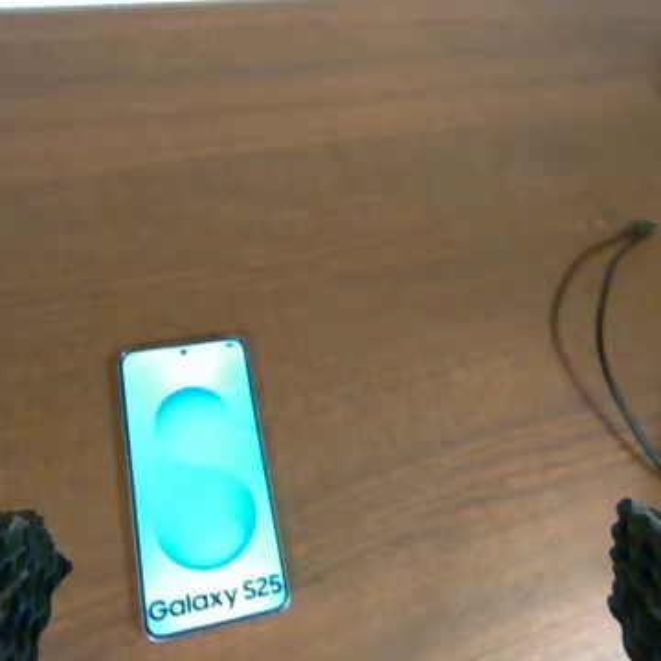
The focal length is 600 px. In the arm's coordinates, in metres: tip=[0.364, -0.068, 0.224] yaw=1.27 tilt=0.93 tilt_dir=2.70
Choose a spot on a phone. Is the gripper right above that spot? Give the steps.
Phone: at (213, 581)
Where the gripper would land: (250, 600)
Error right in the image ~ -0.018 m
Error up in the image ~ 0.009 m
Image right, in the arm's axes = (cos(yaw), sin(yaw)) = (cos(1.27), sin(1.27)) = (0.296, 0.955)
Image up, in the arm's axes = (-sin(yaw), cos(yaw)) = (-0.955, 0.296)
Move = error right * image right + error up * image up = -0.018 * (0.296, 0.955) + 0.009 * (-0.955, 0.296) = (-0.014, -0.015) m
Goal = tip + move = (0.364, -0.068) + (-0.014, -0.015) = (0.350, -0.083) m
Distance to move = sqrt((-0.014)**2 + (-0.015)**2) = 0.021 m
Lined up (within 0.02 m)? 0.021 >= 0.02, so no
